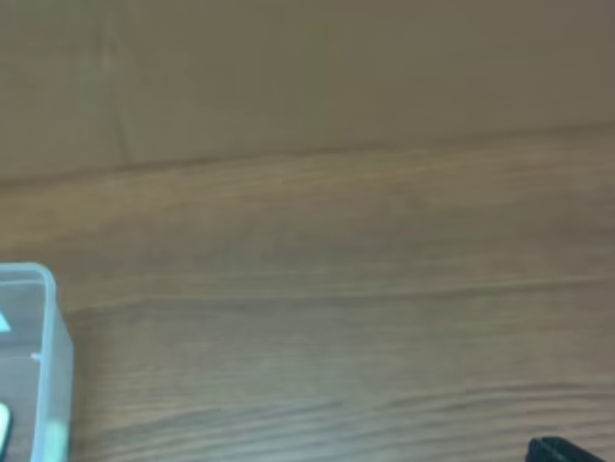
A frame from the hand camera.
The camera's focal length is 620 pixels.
Which is closer to the camera if you compare the spot at pixel 181,135 and the spot at pixel 240,332? The spot at pixel 181,135 and the spot at pixel 240,332 differ in depth, and the closer of them is the spot at pixel 240,332.
Which is closer to the camera if you compare the spot at pixel 347,46 and the spot at pixel 64,416? The spot at pixel 347,46 and the spot at pixel 64,416 differ in depth, and the closer of them is the spot at pixel 64,416.
Which is closer to the camera if you compare the spot at pixel 259,244 and the spot at pixel 182,430? The spot at pixel 259,244 and the spot at pixel 182,430 differ in depth, and the closer of them is the spot at pixel 182,430.
Along the viewing direction, how far away is the spot at pixel 274,69? The photo places the spot at pixel 274,69 at a depth of 0.535 m.
What is the distance between the spot at pixel 240,332 and the spot at pixel 274,69, measured point to point? The spot at pixel 274,69 lies at a distance from the spot at pixel 240,332 of about 0.224 m.
Estimate the distance that separates the spot at pixel 64,416 and the spot at pixel 259,244. Measured in 3D, the distance from the spot at pixel 64,416 to the spot at pixel 259,244 is 0.220 m.
